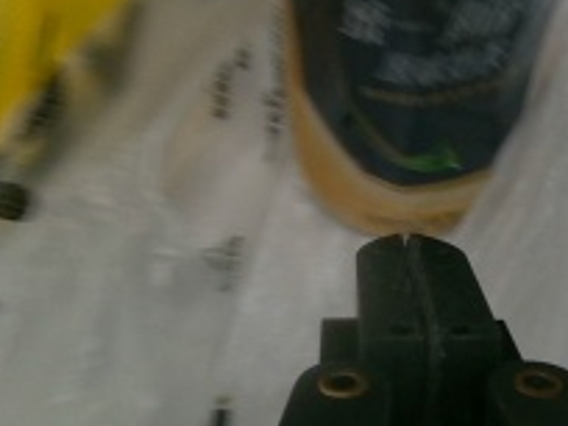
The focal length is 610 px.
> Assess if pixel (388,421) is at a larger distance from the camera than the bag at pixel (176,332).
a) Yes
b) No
b) No
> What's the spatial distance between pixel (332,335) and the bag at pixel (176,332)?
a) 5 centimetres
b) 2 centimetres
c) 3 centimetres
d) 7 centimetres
d) 7 centimetres
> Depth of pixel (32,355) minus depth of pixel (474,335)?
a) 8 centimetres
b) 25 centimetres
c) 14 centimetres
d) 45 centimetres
a) 8 centimetres
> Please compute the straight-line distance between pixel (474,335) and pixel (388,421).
2 centimetres
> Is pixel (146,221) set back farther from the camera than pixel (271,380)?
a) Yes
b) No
a) Yes
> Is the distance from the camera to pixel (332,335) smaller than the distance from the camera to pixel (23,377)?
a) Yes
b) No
a) Yes
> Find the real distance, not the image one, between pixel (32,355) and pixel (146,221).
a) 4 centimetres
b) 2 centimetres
a) 4 centimetres
